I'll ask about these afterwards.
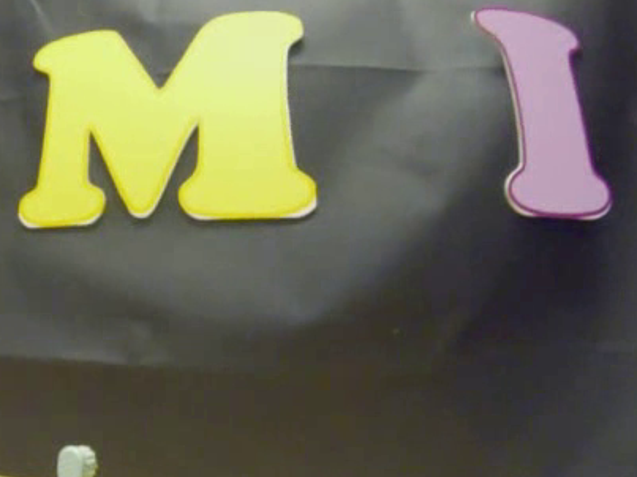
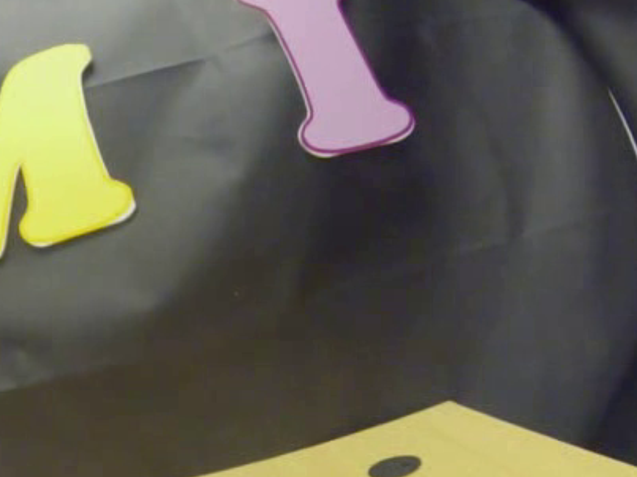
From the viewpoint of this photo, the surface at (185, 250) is 55.7 centimeters away.
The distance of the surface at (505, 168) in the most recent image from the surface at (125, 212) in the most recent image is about 47.5 centimeters.
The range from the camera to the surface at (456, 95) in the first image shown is 57.4 centimeters.
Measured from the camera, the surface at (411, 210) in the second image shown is 59.8 centimeters away.
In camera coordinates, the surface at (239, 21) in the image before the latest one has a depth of 61.8 centimeters.
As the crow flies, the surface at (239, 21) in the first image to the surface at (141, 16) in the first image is 13.9 centimeters.
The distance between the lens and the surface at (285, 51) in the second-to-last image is 60.3 centimeters.
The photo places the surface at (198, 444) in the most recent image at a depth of 52.4 centimeters.
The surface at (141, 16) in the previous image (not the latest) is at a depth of 62.0 centimeters.
